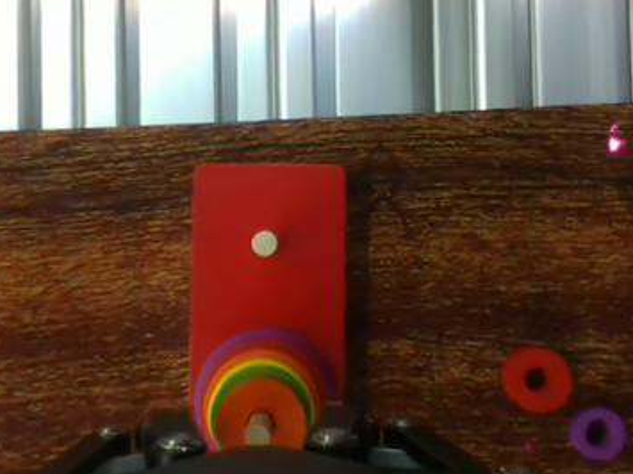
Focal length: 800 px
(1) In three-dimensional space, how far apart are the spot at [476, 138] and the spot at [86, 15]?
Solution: around 166 mm
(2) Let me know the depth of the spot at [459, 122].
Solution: around 323 mm
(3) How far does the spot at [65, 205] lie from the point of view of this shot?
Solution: around 318 mm
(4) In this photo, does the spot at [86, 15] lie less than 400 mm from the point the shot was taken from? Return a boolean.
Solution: true
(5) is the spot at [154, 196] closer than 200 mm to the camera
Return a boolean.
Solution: false
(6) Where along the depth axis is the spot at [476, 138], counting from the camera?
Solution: around 323 mm
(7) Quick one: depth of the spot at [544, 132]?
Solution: around 323 mm
